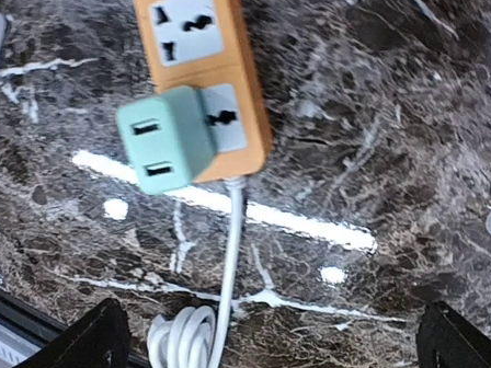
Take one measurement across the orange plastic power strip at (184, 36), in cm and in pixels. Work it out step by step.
True size ≈ 5.4 cm
Opposite edges: (144, 46), (245, 22)
Size in pixels = sqrt((245 - 144)^2 + (46 - 22)^2) = 104 px
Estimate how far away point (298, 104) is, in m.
0.21
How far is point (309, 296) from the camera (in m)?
0.24
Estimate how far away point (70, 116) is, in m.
0.23
